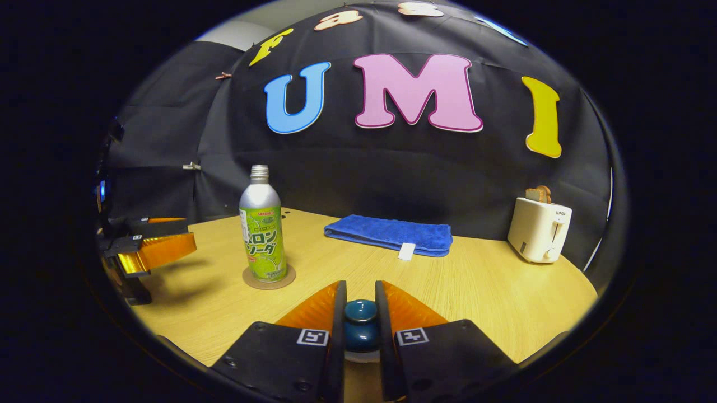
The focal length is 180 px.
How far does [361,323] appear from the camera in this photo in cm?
8.9

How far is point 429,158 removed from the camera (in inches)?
18.90

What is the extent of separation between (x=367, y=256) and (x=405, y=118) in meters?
0.439

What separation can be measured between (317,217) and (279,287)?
18.99 inches

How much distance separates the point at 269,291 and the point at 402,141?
0.528 metres

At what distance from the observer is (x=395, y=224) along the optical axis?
22.82 inches

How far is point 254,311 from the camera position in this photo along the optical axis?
17.0 centimetres

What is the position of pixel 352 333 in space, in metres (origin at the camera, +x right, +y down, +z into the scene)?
(-0.005, 0.087, 0.083)

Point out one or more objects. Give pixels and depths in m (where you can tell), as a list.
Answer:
- folded blue towel (392,232): 0.507 m
- dark teal lid (361,330): 0.085 m
- white toaster (538,229)
- coaster (270,285): 0.238 m
- wooden table (476,291): 0.229 m
- bottle (260,235): 0.219 m

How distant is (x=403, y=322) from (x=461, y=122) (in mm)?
532

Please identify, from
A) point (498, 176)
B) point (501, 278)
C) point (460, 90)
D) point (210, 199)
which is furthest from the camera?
point (210, 199)

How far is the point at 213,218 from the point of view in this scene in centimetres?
62.8

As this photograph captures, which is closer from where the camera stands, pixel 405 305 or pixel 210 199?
pixel 405 305

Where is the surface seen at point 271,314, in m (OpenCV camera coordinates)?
(-0.116, 0.161, 0.173)

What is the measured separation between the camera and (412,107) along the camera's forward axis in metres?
0.429

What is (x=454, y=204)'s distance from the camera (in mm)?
504

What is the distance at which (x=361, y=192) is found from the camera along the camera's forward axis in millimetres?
615

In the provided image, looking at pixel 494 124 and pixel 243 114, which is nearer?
pixel 494 124
